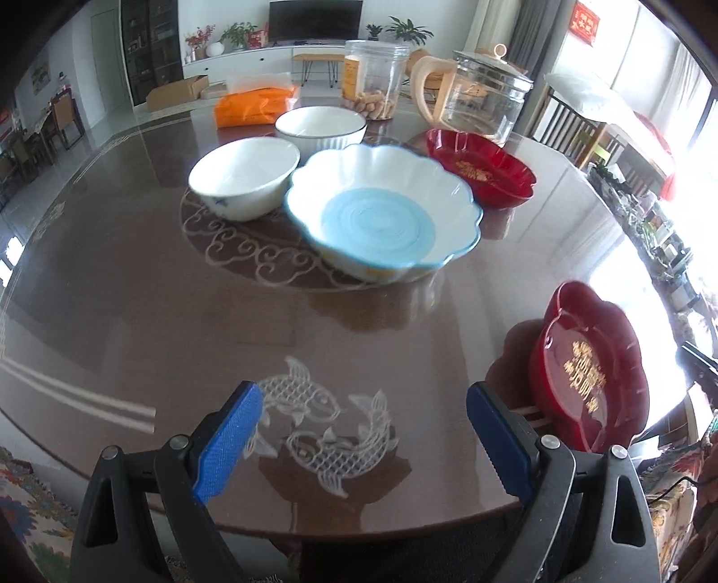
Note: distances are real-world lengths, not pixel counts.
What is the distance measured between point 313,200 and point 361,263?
105 mm

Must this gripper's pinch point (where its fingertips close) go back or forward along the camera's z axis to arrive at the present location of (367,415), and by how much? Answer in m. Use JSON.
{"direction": "forward", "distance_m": 0.052}

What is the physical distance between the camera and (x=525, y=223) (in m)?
0.320

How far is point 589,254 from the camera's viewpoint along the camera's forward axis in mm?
317

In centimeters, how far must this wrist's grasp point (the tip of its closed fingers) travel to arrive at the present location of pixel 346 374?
6.7

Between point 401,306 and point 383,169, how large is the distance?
0.160m

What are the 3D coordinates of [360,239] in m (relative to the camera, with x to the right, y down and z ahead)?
(-0.003, -0.063, 0.247)

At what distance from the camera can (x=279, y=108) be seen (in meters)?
0.356

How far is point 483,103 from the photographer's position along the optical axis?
1.108ft

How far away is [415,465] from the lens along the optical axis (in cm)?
16.7

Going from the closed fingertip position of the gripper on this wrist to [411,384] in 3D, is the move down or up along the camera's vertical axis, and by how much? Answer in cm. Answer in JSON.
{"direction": "down", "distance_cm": 2.1}

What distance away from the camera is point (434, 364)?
8.12 inches

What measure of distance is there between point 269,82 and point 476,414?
0.517 m

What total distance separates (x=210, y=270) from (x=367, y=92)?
1.300 ft

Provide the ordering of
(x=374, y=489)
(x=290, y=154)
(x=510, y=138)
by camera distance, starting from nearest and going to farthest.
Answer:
1. (x=374, y=489)
2. (x=290, y=154)
3. (x=510, y=138)

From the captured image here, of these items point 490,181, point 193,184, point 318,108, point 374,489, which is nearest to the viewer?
point 374,489

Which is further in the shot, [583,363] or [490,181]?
[490,181]

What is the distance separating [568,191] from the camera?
41.8cm

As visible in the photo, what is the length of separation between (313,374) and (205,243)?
0.171 meters

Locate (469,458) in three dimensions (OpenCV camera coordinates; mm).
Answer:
(78, 111, 172)

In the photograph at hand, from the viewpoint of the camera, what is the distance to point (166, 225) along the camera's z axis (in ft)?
0.806

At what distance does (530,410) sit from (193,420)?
26.8 cm

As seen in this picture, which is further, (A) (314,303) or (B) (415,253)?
(B) (415,253)

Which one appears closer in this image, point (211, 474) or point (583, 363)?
point (211, 474)

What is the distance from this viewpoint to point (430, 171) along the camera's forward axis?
0.264 m

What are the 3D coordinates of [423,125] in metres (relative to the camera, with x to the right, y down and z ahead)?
(0.116, -0.351, 0.435)

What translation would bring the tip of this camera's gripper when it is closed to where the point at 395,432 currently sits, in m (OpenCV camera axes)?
(0.023, 0.051, 0.048)
